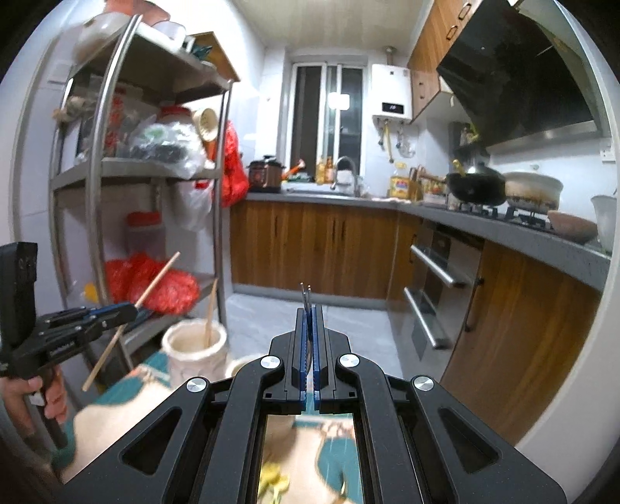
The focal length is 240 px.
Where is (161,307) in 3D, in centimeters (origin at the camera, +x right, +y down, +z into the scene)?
(-42.9, 14.4, 57.7)

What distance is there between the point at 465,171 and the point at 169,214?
4.512 feet

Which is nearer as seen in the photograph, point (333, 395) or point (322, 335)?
point (333, 395)

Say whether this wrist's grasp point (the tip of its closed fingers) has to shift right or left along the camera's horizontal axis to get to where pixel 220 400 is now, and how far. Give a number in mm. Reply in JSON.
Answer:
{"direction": "left", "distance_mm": 31}

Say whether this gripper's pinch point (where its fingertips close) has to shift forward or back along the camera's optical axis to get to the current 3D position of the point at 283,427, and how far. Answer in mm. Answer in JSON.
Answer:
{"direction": "forward", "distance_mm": 107}

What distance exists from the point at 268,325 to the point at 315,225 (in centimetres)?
72.9

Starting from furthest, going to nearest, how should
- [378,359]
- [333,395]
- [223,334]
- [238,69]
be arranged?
[238,69] → [378,359] → [223,334] → [333,395]

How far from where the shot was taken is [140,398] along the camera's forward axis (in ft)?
0.838

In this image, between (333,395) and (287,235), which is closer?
(333,395)

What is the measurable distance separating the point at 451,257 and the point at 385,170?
1472mm

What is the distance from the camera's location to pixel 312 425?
0.904 feet

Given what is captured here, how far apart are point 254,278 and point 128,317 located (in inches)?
64.00

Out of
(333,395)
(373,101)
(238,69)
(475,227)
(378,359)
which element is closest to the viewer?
(333,395)

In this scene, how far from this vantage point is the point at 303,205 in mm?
1583

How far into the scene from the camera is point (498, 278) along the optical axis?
1.313 feet

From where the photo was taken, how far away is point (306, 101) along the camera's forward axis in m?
1.999

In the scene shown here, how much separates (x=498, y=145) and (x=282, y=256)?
1596 millimetres

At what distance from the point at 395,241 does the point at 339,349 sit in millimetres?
1563

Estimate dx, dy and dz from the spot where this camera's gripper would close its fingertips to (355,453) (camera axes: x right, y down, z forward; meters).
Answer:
(0.056, 0.215, 0.097)

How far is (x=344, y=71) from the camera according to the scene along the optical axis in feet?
6.085

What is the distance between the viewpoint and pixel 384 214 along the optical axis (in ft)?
4.959

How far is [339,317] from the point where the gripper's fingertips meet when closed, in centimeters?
151.0

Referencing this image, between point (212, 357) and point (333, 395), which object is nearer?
point (333, 395)

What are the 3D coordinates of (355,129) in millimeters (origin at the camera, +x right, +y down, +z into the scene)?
(420, -1203, 2012)

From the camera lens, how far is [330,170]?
80.40 inches

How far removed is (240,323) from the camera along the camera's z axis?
56.36 inches

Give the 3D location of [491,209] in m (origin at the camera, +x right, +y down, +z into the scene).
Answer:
(0.884, -0.230, 0.903)
